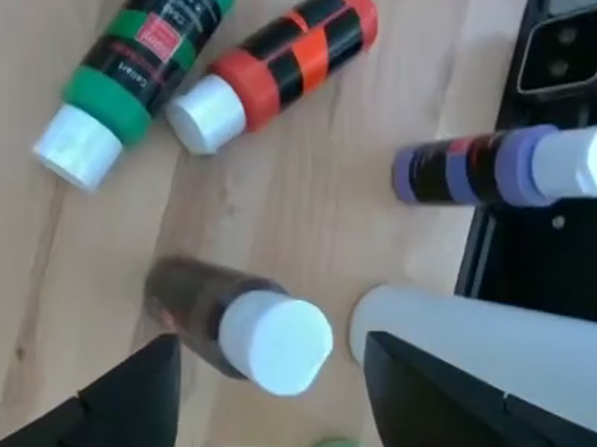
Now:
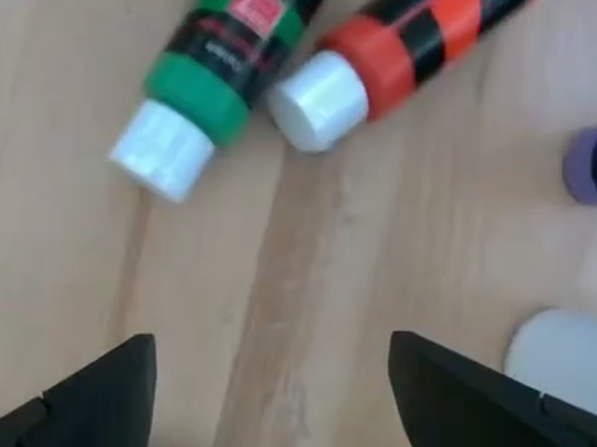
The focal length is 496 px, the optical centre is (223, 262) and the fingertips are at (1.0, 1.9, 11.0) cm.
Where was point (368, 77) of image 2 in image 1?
[245, 98]
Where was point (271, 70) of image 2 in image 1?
[169, 87]
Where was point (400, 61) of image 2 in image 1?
[270, 88]
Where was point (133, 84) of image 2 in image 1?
[51, 89]
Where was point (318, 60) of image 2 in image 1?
[207, 82]
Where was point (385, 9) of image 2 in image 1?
[258, 47]
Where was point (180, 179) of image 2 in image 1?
[94, 171]
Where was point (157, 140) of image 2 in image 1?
[75, 138]
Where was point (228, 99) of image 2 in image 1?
[135, 108]
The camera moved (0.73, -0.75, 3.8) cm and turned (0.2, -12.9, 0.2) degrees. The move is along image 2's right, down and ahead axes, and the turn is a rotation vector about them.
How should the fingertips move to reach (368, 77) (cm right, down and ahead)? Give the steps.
In image 1: (245, 98)
Lens distortion: small
Corrected for the turn = (245, 98) rotated by (-0.2, 12.9, -0.2) degrees = (359, 94)
Parallax in y = 94 - 77 = 17 px
Pixels from centre = 94 - 262 = -168 px
Depth = (focal length * move down - pixels from centre * move ahead) / parallax = (496 * (-0.75) - (-168) * 3.8) / 17 = (-372 - (-638.4)) / 17 = 266.4 / 17 = 15.7 cm
Right of the camera = (x - centre x) * depth / focal length = (368 - 223) * 15.7 / 496 = 4.6 cm
Down from the camera = (y - centre y) * depth / focal length = (77 - 262) * 15.7 / 496 = -5.9 cm
Offset = (right, down, depth) - fingertips = (4.6, -5.9, 15.7) - (1.0, 1.9, 11.0) = (3.6, -7.8, 4.7) cm
Would the fingertips close on that exact spot? no
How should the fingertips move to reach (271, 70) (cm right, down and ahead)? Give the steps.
In image 1: (169, 87)
Lens distortion: small
Corrected for the turn = (169, 87) rotated by (-0.2, 12.9, -0.2) degrees = (281, 89)
Parallax in y = 89 - 70 = 19 px
Pixels from centre = 89 - 262 = -173 px
Depth = (focal length * move down - pixels from centre * move ahead) / parallax = (496 * (-0.75) - (-173) * 3.8) / 19 = (-372 - (-657.4)) / 19 = 285.4 / 19 = 15.0 cm
Right of the camera = (x - centre x) * depth / focal length = (271 - 223) * 15.0 / 496 = 1.5 cm
Down from the camera = (y - centre y) * depth / focal length = (70 - 262) * 15.0 / 496 = -5.8 cm
Offset = (right, down, depth) - fingertips = (1.5, -5.8, 15.0) - (1.0, 1.9, 11.0) = (0.5, -7.7, 4.0) cm
Would the fingertips close on that exact spot? no
